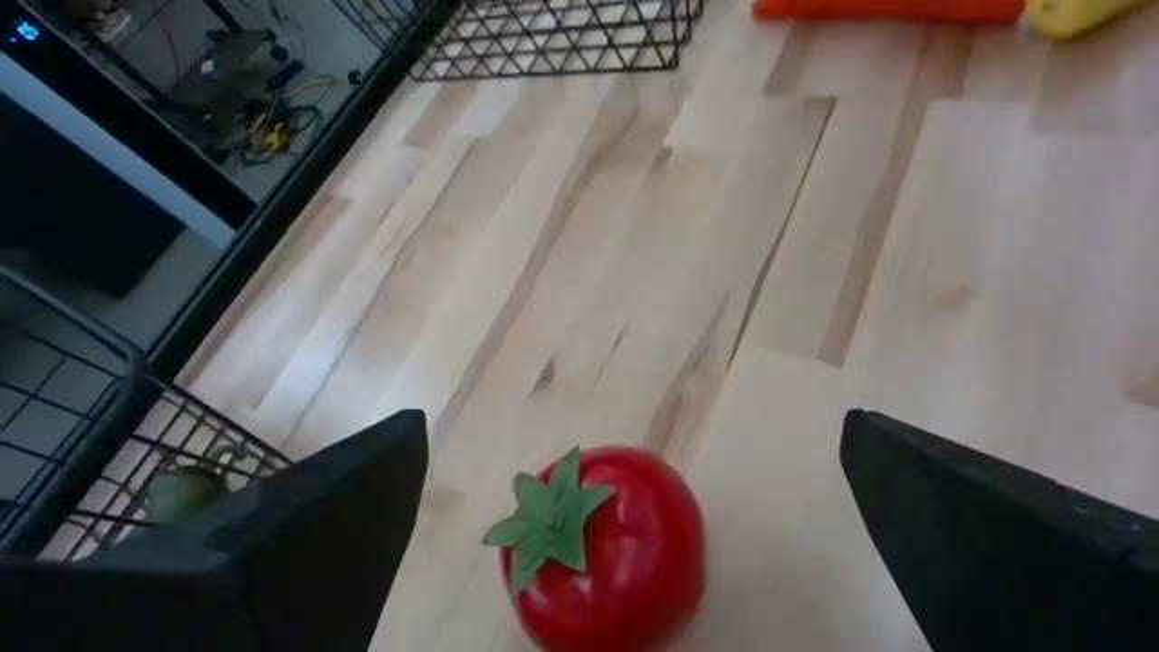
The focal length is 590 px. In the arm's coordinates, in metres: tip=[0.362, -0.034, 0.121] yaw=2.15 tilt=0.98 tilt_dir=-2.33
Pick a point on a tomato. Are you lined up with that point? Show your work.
Tomato: at (607, 542)
Spot straight below the gripper: (731, 576)
Gap right in the picture ≈ -0.027 m
Gap up in the picture ≈ 0.000 m
Picture right, in the arm's axes = (cos(yaw), sin(yaw)) = (cos(2.15), sin(2.15)) = (-0.547, 0.837)
Picture up, in the arm's axes = (-sin(yaw), cos(yaw)) = (-0.837, -0.547)
Move = gap right × picture right + gap up × picture up = -0.027 × (-0.547, 0.837) + 0.000 × (-0.837, -0.547) = (0.015, -0.023) m
New position = tip + move = (0.362, -0.034) + (0.015, -0.023) = (0.377, -0.057) m
Distance to move = √(0.015² + (-0.023)²) = 0.027 m
Lined up (within 0.02 m)? 0.027 ≥ 0.02, so no
